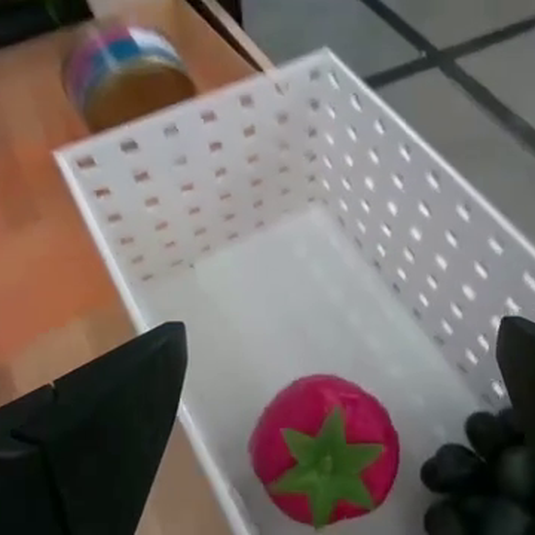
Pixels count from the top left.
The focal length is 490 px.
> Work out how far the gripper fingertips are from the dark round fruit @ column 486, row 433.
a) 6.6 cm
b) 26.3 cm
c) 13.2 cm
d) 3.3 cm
c
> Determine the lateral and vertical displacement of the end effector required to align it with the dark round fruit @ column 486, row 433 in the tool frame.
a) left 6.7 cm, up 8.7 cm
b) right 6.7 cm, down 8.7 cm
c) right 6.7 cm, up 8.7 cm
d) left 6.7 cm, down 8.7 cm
b
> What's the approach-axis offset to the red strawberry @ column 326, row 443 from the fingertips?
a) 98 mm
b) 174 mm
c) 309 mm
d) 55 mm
d
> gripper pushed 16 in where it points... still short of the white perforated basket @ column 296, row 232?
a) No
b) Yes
a
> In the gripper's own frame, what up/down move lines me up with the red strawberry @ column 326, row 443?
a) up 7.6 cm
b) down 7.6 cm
b
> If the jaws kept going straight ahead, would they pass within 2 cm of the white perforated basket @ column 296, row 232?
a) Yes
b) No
b
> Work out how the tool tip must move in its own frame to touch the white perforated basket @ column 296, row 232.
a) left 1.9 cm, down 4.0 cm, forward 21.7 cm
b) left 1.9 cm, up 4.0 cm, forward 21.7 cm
a
